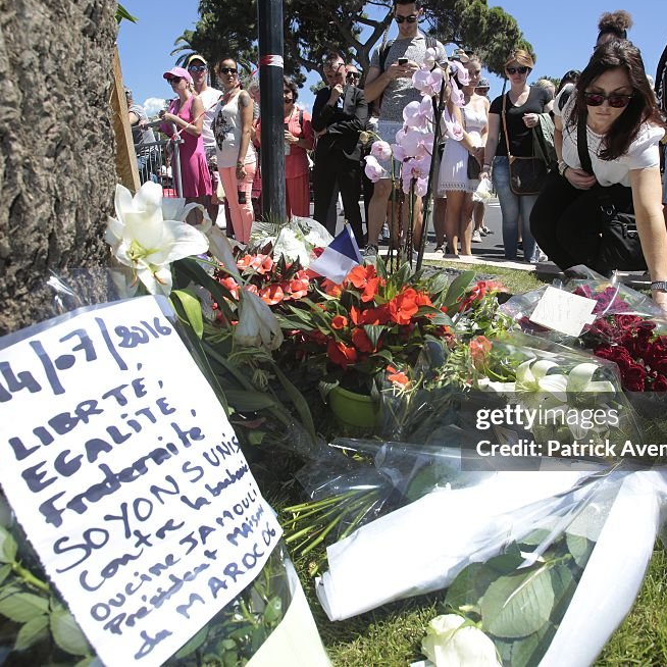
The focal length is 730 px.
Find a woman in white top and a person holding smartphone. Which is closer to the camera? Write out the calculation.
Woman in white top: at (611, 170), depth: about 352.1 cm
Person holding smartphone: at (396, 99), depth: about 476.5 cm
Depths: 352.1 < 476.5
Closer to the camera: woman in white top
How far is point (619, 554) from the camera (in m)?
1.765
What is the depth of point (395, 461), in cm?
206.0
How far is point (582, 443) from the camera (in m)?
2.093
